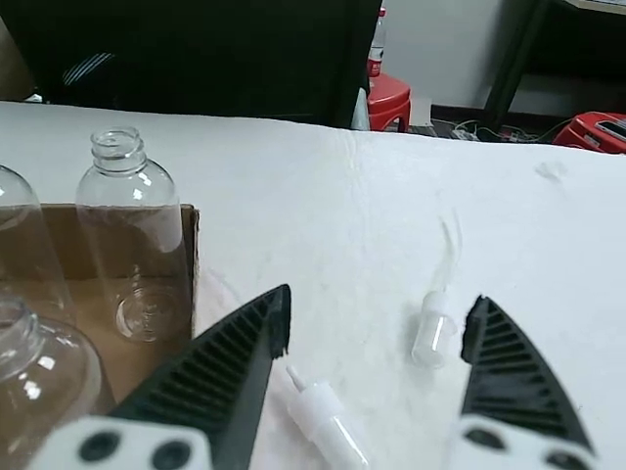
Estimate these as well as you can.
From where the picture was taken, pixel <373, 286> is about 28.0 centimetres away.
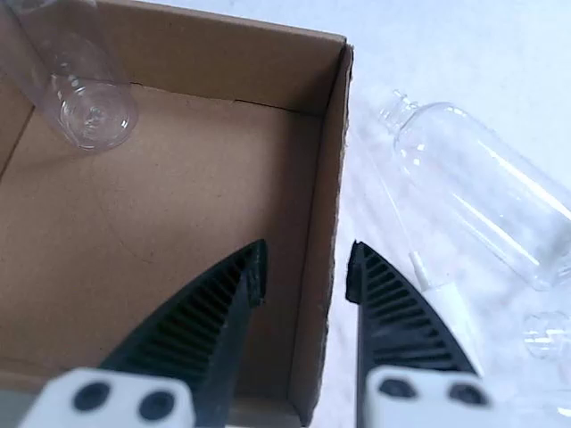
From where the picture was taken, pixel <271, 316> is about 18.0 centimetres away.
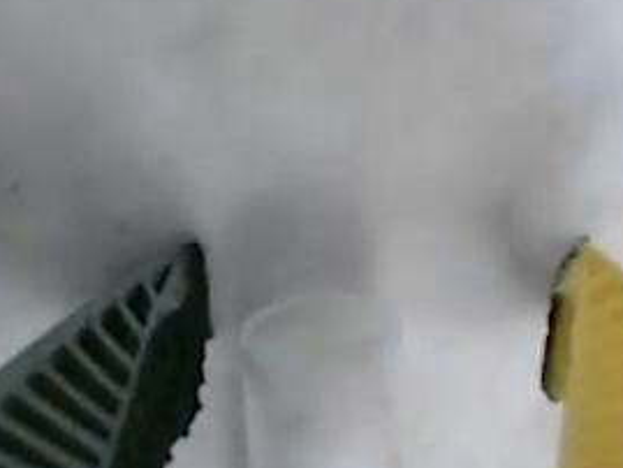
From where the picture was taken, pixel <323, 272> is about 13.7 centimetres away.
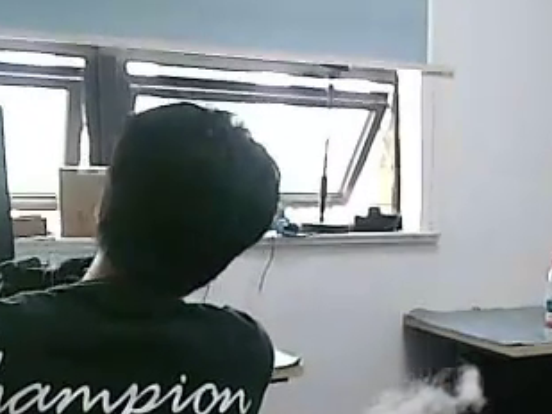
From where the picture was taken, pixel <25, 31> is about 185.3 centimetres away.
